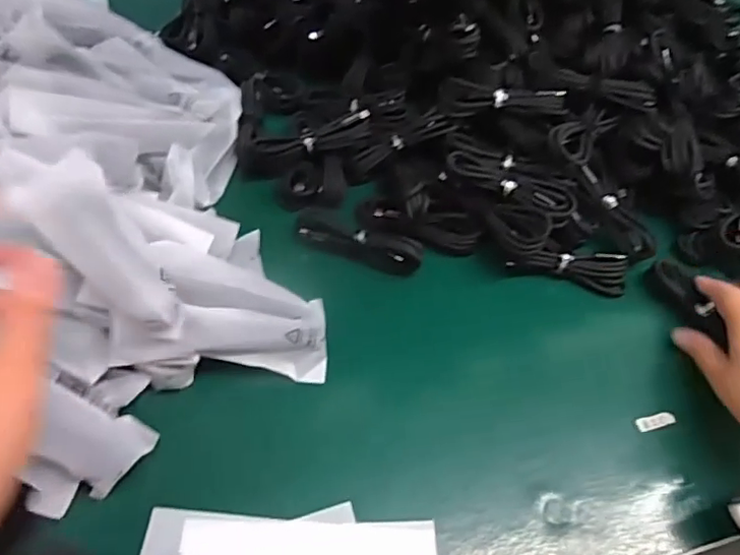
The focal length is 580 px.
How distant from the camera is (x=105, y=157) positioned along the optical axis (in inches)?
17.41

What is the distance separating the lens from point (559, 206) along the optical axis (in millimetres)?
479

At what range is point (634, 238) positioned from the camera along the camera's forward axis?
0.504m

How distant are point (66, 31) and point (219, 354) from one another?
370 millimetres

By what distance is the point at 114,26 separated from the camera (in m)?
0.584

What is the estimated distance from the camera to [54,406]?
0.360 metres

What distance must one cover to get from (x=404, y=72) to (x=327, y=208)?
0.178m

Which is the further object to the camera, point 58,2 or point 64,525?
point 58,2

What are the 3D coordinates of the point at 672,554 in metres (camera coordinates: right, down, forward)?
(0.199, 0.182, 0.379)

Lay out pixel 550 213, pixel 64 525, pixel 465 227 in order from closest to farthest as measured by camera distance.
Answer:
pixel 64 525
pixel 550 213
pixel 465 227

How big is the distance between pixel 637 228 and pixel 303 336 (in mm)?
301

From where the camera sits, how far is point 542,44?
0.552m

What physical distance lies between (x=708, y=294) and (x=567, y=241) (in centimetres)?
11.5

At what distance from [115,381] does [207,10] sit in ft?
1.477

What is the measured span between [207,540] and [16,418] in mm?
175

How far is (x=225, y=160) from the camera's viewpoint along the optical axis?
0.546 m

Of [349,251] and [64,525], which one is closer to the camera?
[64,525]

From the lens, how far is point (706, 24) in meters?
0.635

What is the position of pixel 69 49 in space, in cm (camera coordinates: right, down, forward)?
(-27.6, -20.9, 53.0)

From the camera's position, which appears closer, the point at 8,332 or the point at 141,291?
the point at 8,332

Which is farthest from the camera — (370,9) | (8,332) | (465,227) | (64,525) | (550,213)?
(370,9)

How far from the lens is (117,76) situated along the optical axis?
0.538 m

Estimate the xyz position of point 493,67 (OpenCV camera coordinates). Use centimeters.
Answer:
(11.2, -19.1, 52.5)
